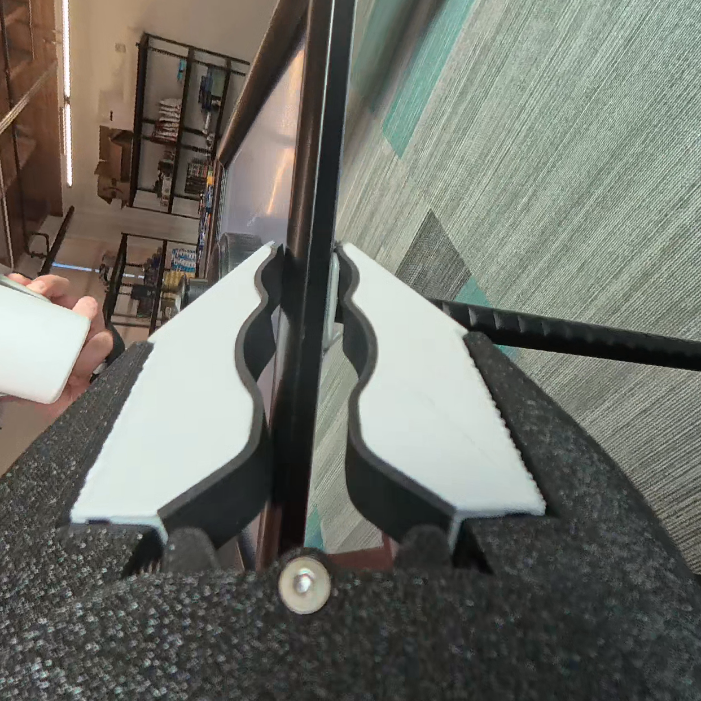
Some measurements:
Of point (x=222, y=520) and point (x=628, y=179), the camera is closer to point (x=222, y=520).
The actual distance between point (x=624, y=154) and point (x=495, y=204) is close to 18.2 inches.
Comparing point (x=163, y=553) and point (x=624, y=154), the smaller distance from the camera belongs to point (x=163, y=553).
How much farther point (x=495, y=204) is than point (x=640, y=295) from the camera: 18.3 inches.
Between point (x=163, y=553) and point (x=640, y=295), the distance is 50.3 inches.
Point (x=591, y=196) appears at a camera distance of 49.1 inches.
